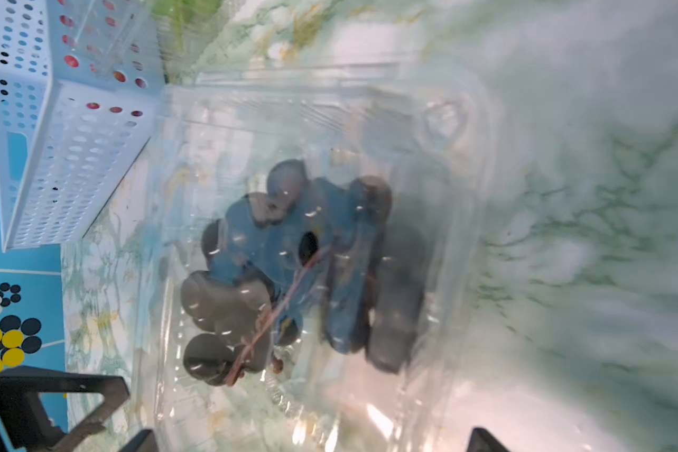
Left or right: where is the container @ (x=351, y=155) relative to the jaws?
right

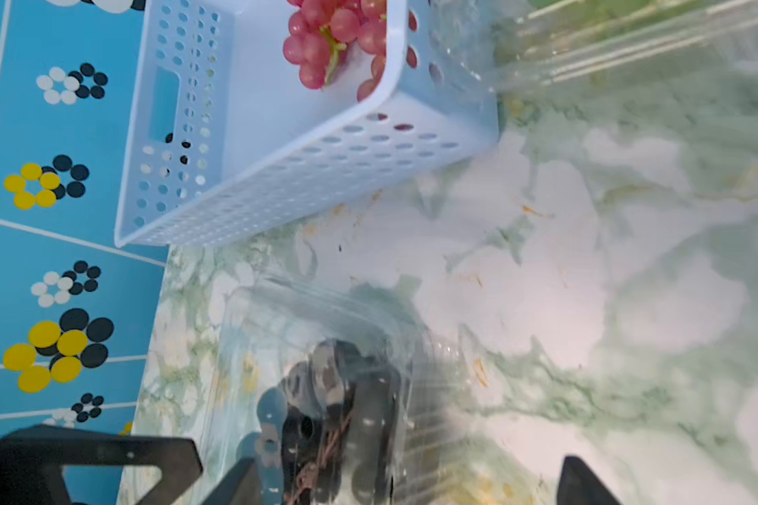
Left or right: where is the container @ (x=331, y=371) relative to the jaws?
left

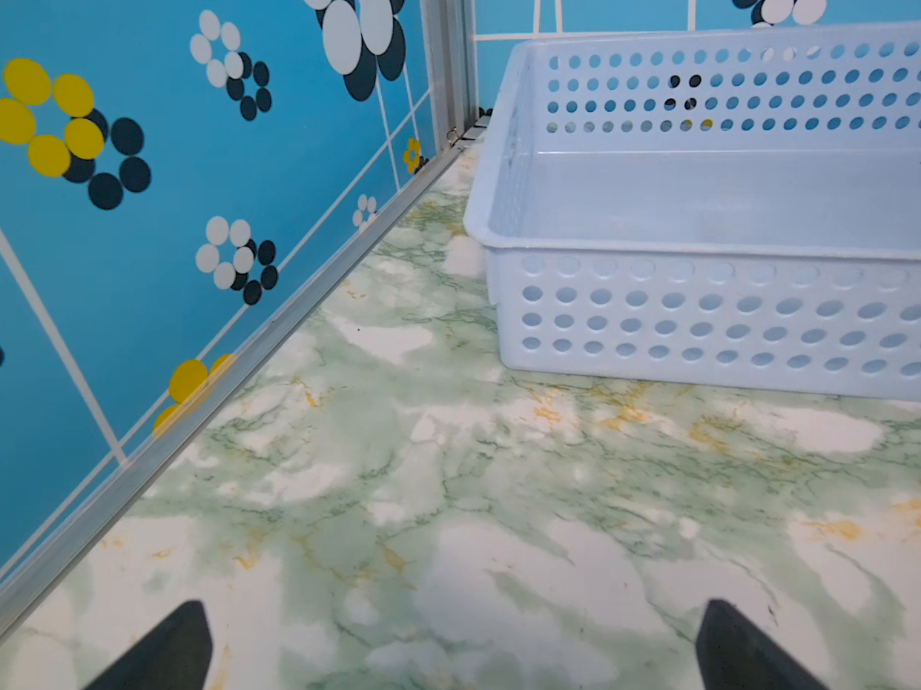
Left or right: where is the basket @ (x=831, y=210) relative to the jaws?
right

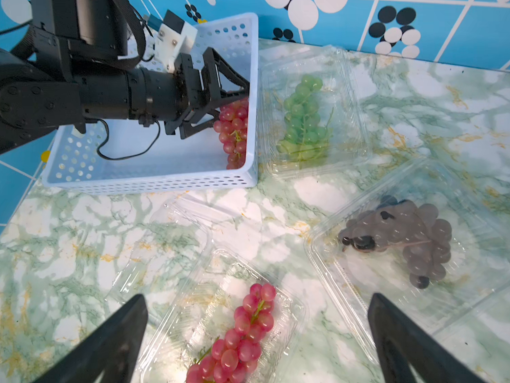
Left or right: where is the container @ (x=467, y=260) relative to the jaws?
right

